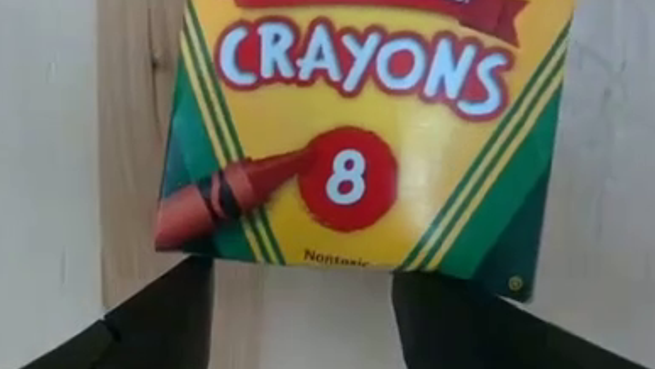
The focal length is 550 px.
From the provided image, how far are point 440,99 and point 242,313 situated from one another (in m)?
0.07

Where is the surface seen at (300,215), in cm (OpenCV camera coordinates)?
(-0.5, 0.5, 9.4)

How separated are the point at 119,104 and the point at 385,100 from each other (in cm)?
6.4

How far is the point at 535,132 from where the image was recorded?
9.3 cm

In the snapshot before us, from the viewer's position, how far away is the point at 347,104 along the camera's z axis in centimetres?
9.2

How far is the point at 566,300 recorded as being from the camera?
127 mm

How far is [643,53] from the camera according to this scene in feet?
0.40

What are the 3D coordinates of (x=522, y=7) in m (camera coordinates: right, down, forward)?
(0.030, -0.028, 0.091)

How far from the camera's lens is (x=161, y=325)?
0.228 feet

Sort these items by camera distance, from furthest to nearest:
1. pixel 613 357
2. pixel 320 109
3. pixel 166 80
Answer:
pixel 166 80 > pixel 320 109 > pixel 613 357

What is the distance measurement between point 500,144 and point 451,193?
1.1 cm

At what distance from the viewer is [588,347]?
0.07m

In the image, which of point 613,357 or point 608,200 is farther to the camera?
point 608,200

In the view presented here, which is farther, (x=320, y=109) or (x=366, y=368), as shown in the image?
(x=366, y=368)

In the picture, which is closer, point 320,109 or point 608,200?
point 320,109

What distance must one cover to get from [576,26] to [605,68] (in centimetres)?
1.1

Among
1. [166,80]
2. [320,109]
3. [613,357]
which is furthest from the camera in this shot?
[166,80]

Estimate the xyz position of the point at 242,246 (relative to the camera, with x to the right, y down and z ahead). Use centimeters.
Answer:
(-1.5, 1.1, 9.4)

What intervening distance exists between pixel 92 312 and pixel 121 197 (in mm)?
29

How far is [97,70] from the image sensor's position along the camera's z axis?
120mm

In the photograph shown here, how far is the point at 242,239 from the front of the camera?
9.4 cm

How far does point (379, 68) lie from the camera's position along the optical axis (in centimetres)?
9.2
